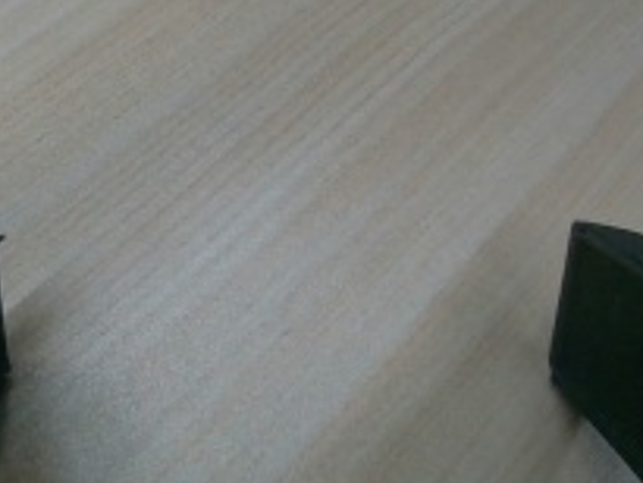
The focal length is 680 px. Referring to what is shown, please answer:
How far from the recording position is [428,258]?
11.6cm

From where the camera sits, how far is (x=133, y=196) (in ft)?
0.374

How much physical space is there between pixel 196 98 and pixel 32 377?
5.8cm

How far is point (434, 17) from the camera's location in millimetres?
141

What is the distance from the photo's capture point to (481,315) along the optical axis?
0.371ft

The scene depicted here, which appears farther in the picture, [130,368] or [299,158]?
[299,158]

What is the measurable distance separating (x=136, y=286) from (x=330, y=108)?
49mm

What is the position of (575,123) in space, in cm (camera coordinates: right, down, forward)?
(4.7, -2.2, 13.3)

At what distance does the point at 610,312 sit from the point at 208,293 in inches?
2.22

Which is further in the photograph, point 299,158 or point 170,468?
point 299,158

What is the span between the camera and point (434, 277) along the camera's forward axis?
0.377ft

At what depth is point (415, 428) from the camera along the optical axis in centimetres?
10.4

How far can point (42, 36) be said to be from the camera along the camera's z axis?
127 mm

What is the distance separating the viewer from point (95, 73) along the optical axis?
12.4 cm

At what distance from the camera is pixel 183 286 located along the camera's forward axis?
0.108m

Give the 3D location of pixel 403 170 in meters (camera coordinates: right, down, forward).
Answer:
(0.014, -0.013, 0.123)

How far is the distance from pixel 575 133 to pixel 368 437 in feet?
0.228

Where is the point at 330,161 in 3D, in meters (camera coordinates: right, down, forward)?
(0.001, -0.014, 0.122)

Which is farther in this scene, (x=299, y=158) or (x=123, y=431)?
(x=299, y=158)

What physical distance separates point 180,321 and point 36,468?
0.030m

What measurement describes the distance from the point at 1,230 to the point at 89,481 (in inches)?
1.71
